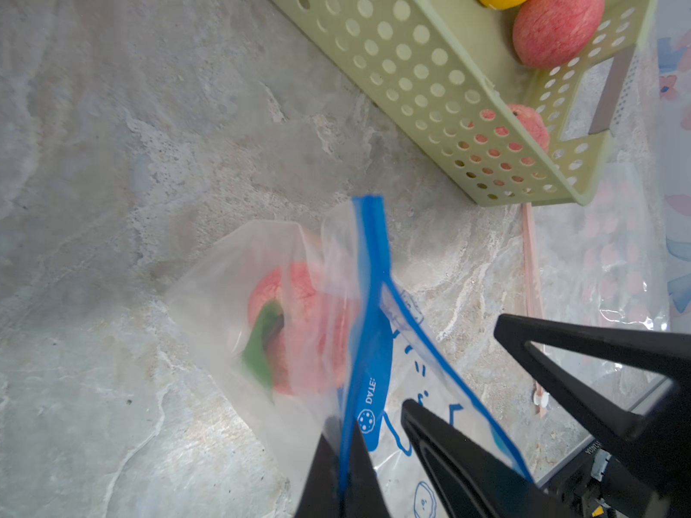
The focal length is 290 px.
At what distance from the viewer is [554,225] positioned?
1.065ft

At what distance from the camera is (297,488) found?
20.1 cm

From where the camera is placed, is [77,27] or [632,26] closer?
[77,27]

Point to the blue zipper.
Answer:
(371, 269)

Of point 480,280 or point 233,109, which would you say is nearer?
point 233,109

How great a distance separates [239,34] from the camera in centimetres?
17.9

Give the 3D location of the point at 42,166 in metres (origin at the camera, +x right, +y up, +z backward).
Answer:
(-0.147, 0.042, -0.140)

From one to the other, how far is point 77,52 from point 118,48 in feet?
0.059

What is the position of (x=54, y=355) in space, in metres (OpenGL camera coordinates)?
(-0.146, -0.045, -0.143)

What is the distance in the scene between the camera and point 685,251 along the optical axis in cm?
48.3

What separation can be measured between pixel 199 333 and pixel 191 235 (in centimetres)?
5.5

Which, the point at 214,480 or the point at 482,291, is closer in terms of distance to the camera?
the point at 214,480

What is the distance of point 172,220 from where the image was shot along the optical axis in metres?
0.165

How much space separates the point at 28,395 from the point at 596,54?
0.452 m

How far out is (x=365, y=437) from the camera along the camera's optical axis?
170mm

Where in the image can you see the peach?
(306,331)

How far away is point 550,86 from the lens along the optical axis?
281 mm

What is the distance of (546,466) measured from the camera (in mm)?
325

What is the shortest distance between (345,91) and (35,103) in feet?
0.560
